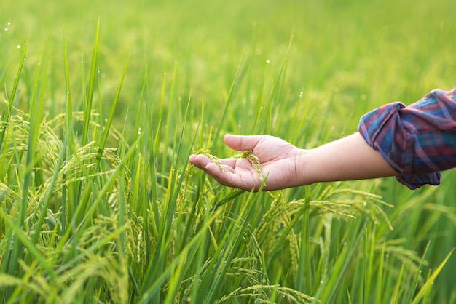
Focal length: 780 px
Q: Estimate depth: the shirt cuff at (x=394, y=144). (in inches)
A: 48.8 in
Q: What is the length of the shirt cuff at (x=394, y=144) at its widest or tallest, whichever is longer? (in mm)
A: 145 mm
